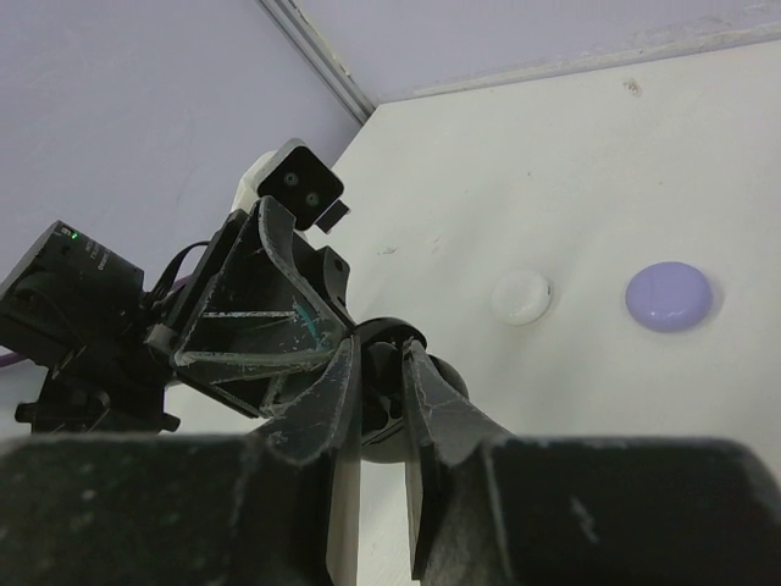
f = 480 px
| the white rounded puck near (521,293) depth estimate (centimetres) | 39 |
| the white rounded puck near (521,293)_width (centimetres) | 5 |
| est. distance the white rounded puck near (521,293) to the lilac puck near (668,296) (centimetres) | 11 |
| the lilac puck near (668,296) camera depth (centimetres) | 30 |
